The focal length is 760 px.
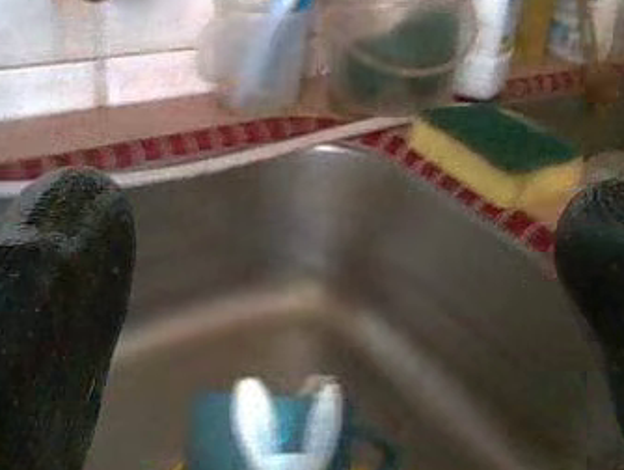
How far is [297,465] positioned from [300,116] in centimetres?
27.8

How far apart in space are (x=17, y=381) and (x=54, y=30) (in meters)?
0.47

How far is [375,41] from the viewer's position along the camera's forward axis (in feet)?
1.69

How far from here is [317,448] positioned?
1.159 feet

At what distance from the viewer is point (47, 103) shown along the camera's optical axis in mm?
511

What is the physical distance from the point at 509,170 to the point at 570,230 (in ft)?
1.22

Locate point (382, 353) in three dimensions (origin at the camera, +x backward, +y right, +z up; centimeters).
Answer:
(-55.2, 5.1, -8.4)

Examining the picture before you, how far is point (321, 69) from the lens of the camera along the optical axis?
547 millimetres

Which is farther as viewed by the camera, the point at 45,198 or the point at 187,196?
the point at 187,196

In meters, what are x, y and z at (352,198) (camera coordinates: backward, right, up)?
(-0.544, 0.029, 0.027)

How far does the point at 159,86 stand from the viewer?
55.1 centimetres

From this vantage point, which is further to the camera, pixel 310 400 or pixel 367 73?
pixel 367 73

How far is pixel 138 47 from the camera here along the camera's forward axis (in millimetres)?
530

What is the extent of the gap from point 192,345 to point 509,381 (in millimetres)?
218

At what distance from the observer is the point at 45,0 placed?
0.47 m

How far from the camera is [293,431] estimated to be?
0.35 metres

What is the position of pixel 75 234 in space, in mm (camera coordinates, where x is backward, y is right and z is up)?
(-82, -26, 0)

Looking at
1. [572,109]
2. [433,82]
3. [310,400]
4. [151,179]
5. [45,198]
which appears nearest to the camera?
[45,198]

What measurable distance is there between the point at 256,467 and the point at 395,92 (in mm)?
286

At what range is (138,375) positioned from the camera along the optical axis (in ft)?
1.70

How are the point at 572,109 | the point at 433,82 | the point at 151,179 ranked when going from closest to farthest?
1. the point at 151,179
2. the point at 433,82
3. the point at 572,109

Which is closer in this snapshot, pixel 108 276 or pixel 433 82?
pixel 108 276

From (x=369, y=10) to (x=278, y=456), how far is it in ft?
1.01
